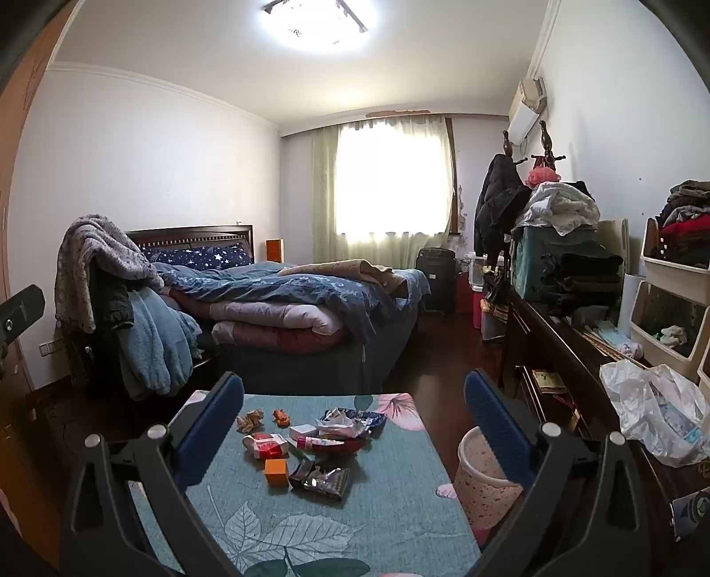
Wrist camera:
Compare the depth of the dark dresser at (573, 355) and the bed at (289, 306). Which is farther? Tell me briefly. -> I think the bed.
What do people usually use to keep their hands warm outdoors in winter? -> Gloves or mittens
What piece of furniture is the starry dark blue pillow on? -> The bed
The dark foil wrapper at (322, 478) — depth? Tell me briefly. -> Approximately 14.3 in.
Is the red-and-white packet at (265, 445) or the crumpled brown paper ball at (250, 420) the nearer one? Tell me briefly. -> the red-and-white packet
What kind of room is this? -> A cluttered bedroom
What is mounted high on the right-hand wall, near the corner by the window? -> It is a white air conditioner.
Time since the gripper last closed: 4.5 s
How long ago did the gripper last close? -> The gripper last closed 4.5 seconds ago.
